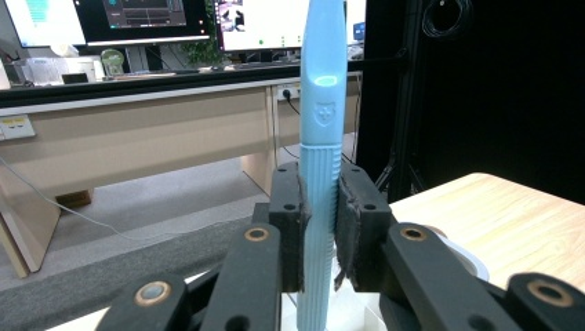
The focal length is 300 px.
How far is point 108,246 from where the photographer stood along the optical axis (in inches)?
59.27

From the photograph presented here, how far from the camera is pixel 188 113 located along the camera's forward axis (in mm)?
1419

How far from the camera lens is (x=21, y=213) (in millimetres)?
1273

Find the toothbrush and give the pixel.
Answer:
(320, 200)

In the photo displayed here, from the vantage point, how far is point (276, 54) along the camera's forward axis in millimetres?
1901

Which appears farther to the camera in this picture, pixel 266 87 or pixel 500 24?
pixel 266 87

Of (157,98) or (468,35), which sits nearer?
(468,35)

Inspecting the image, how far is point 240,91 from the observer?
1.49 m

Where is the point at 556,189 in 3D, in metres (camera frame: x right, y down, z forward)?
(0.830, 0.075, 0.934)

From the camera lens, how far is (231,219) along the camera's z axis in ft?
5.57

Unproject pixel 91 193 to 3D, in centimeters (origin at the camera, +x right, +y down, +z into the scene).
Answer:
(-137.5, 19.2, 203.6)

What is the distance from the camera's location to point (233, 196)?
194.4 cm

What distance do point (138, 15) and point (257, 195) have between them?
4.111ft

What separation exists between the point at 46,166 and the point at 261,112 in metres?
0.97

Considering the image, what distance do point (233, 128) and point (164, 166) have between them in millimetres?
388

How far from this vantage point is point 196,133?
1478 millimetres

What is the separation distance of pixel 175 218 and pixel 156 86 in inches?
41.81

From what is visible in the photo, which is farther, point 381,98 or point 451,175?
point 381,98
